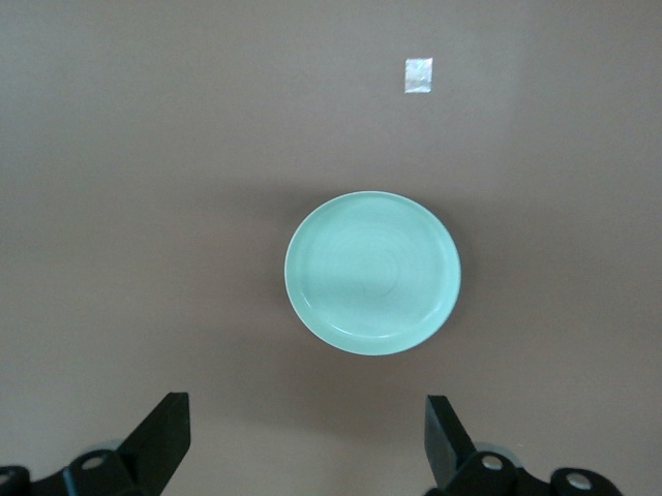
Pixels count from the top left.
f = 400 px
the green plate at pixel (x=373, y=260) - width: 185mm.
